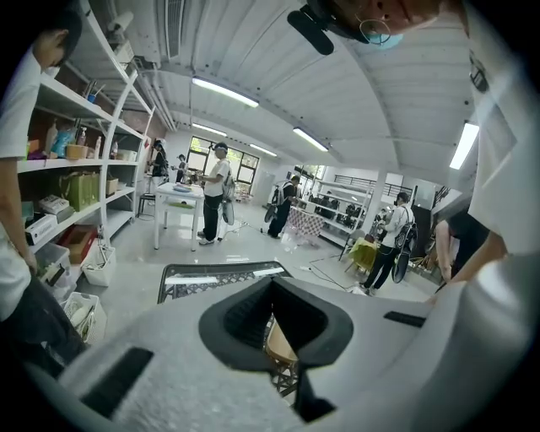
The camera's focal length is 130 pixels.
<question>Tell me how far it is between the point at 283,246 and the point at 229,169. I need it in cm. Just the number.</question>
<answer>179.0</answer>
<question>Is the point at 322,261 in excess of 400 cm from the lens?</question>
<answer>nope</answer>
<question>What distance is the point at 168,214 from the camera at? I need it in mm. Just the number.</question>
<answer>2320</answer>
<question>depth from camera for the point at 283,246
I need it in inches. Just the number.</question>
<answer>100.5</answer>
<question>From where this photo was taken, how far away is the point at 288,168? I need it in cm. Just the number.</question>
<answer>504.9</answer>
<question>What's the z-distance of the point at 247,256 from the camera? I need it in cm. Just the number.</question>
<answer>186.8</answer>
